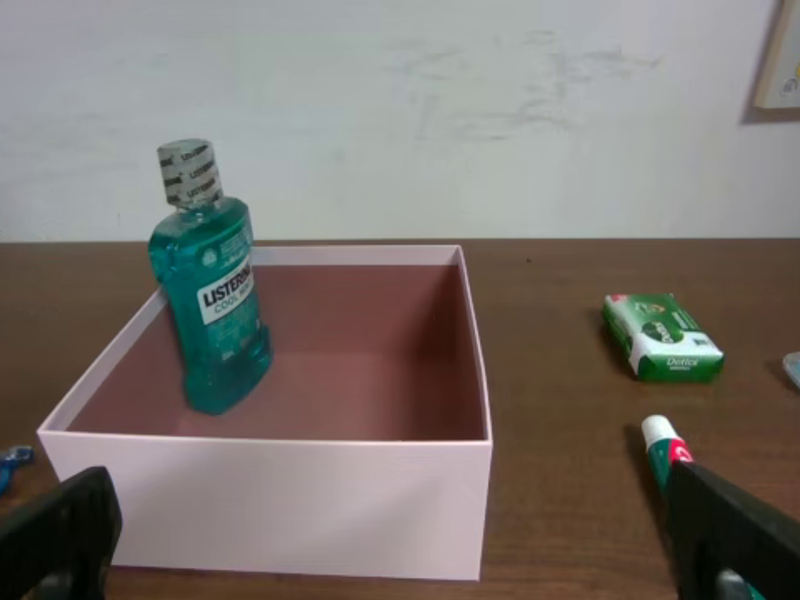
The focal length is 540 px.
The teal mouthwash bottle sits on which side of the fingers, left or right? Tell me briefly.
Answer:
Should be left.
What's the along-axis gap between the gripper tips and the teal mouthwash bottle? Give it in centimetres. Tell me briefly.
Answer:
22.6cm from the fingertips.
